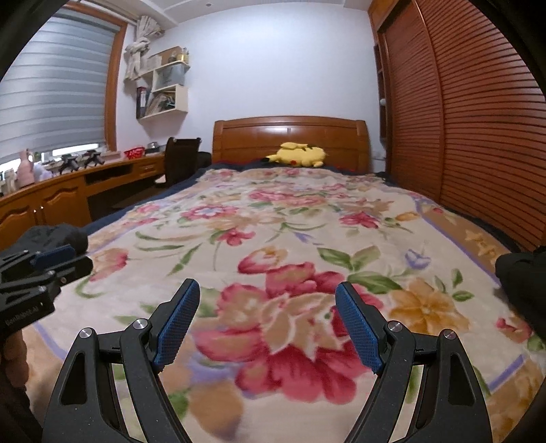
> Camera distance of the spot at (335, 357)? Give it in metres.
0.201 m.
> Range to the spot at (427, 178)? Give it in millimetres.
891 mm.
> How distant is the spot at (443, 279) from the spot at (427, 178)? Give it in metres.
0.883 m.
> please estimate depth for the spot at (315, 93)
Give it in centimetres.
168.4 cm.
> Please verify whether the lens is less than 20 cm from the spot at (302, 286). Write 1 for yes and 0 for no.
0
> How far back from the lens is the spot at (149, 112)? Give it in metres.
1.758 m.
